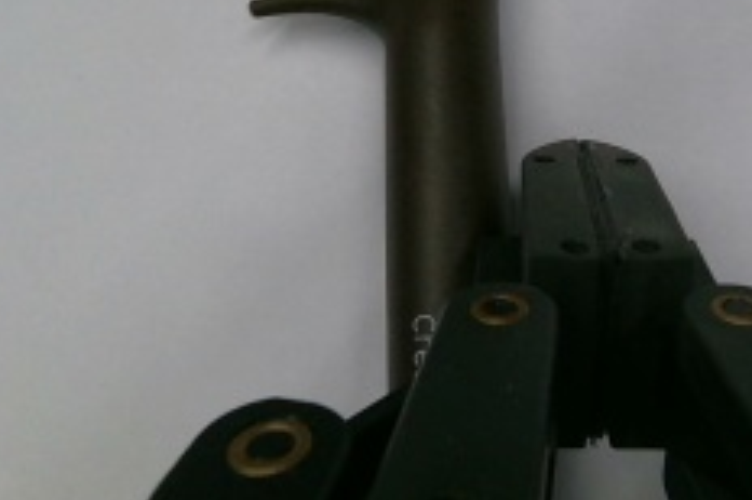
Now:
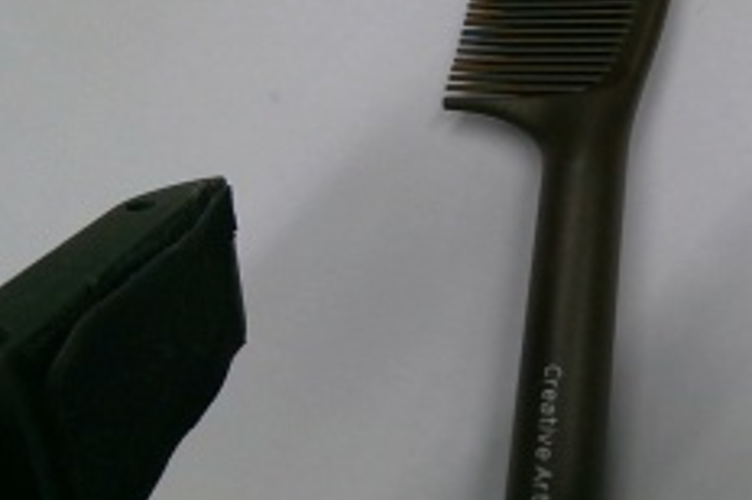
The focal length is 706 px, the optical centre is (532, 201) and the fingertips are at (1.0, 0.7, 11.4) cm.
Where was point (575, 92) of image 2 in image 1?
out of view
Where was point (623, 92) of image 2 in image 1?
out of view
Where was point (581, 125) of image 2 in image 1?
out of view
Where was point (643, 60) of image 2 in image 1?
out of view
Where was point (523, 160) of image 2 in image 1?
[362, 62]
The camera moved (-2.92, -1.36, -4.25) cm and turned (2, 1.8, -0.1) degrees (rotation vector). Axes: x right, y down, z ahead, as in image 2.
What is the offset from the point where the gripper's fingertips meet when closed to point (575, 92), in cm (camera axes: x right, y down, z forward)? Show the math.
Match in image 1: out of view, so can't triangulate
Estimated depth: about 16.2 cm
Right of the camera = (x - centre x) * depth / focal length = (575 - 532) * 16.2 / 706 = 1.0 cm
Down from the camera = (y - centre y) * depth / focal length = (92 - 201) * 16.2 / 706 = -2.5 cm
Offset = (right, down, depth) - fingertips = (1.0, -2.5, 16.2) - (1.0, 0.7, 11.4) = (0.0, -3.2, 4.8) cm
Would the fingertips close on that exact spot? no
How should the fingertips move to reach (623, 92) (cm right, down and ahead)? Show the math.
Match in image 1: out of view, so can't triangulate
Estimated depth: about 16.1 cm
Right of the camera = (x - centre x) * depth / focal length = (623 - 532) * 16.1 / 706 = 2.1 cm
Down from the camera = (y - centre y) * depth / focal length = (92 - 201) * 16.1 / 706 = -2.5 cm
Offset = (right, down, depth) - fingertips = (2.1, -2.5, 16.1) - (1.0, 0.7, 11.4) = (1.1, -3.2, 4.7) cm
Would the fingertips close on that exact spot? no
